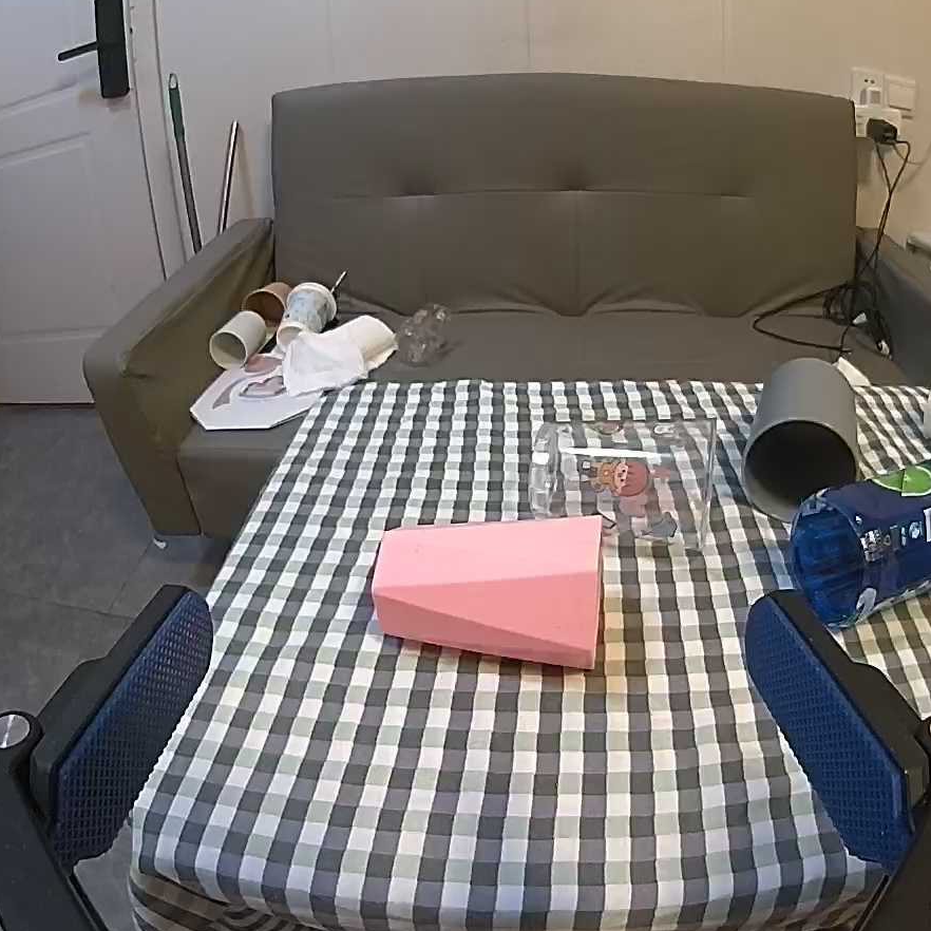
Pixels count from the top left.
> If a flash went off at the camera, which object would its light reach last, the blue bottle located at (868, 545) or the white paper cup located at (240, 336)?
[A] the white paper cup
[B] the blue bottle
A
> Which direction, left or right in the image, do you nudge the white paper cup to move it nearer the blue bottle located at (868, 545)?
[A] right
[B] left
A
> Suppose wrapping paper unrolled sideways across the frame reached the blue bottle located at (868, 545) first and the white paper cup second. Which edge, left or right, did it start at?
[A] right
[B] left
A
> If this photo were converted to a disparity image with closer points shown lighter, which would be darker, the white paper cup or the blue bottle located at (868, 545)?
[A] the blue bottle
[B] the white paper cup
B
